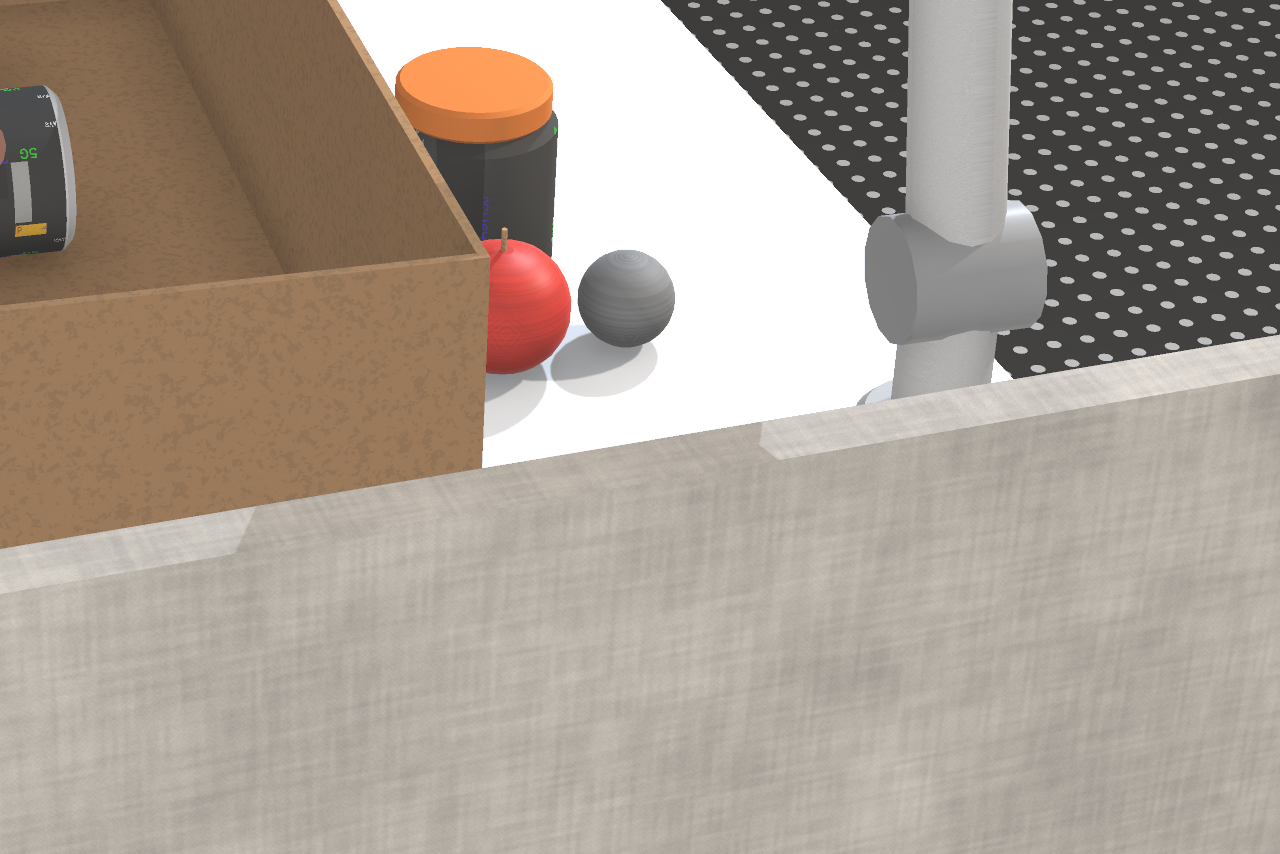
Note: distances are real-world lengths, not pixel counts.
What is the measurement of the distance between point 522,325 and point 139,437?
274mm

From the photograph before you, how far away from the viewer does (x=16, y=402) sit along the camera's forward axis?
1230 millimetres

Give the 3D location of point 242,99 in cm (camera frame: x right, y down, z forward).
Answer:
(-18.3, -15.1, 162.3)

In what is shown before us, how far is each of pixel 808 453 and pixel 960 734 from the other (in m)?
0.125

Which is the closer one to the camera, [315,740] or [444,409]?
[315,740]

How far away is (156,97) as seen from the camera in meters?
1.723

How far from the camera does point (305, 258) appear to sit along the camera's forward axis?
5.039 feet

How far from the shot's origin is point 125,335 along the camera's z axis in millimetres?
1230

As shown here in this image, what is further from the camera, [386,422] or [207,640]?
[386,422]

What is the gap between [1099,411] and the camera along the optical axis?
1.005 m

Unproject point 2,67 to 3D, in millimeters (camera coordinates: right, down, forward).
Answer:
(-315, -178, 1742)

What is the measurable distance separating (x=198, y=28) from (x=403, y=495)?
2.632 ft

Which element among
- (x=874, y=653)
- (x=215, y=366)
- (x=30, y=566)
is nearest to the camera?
(x=30, y=566)

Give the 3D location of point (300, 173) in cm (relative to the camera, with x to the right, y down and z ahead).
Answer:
(-14.7, -11.0, 152.5)

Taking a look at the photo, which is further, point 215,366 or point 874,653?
point 215,366

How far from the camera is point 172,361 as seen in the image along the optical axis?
1242mm

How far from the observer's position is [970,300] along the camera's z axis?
1.392 metres

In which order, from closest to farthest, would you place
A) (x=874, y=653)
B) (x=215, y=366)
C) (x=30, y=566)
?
(x=30, y=566)
(x=874, y=653)
(x=215, y=366)

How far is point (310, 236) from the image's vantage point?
1.521 metres

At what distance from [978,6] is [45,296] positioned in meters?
0.451

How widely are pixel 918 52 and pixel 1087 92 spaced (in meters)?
2.534

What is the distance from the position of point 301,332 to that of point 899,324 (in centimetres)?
26.9

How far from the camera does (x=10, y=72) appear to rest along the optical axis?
1.737 metres
